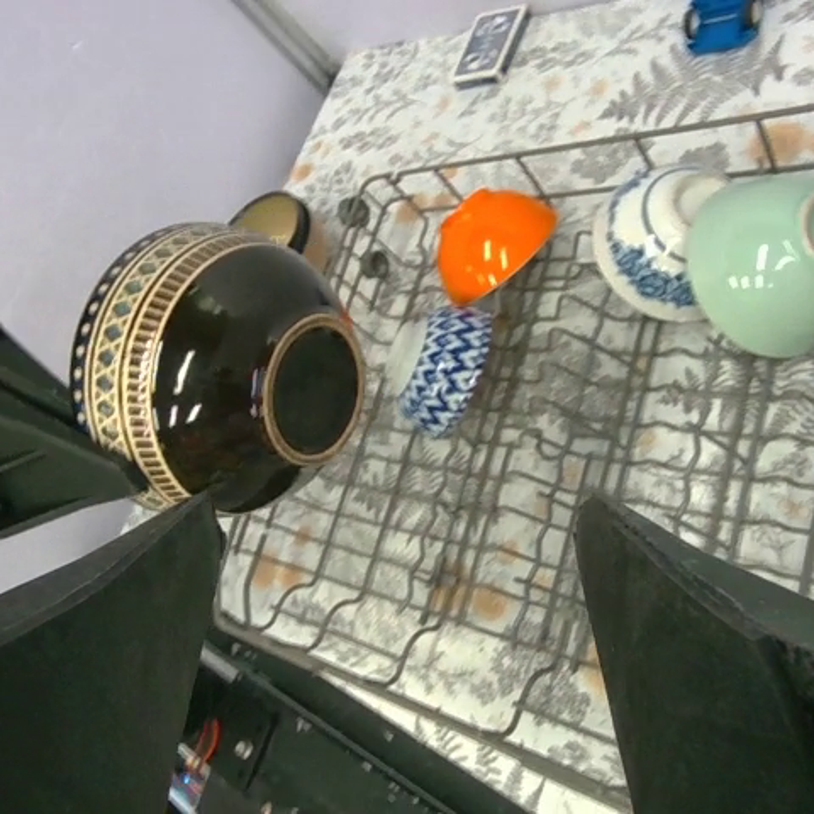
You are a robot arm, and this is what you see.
Question: Say the pale green bowl at (780, 246) is blown leftward. Does it drift toward the edge or the middle of the image? Answer in JSON.
Answer: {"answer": "the middle"}

Question: Suppose a toy car drives from the patterned bowl at (216, 368) straight to the photo's right side. Does it have to cross the middle of the photo? Answer in JSON.
Answer: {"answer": "yes"}

Question: Does the patterned bowl at (216, 368) come before or after the image centre in a left-to-right scan? Answer in JSON.
Answer: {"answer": "before"}

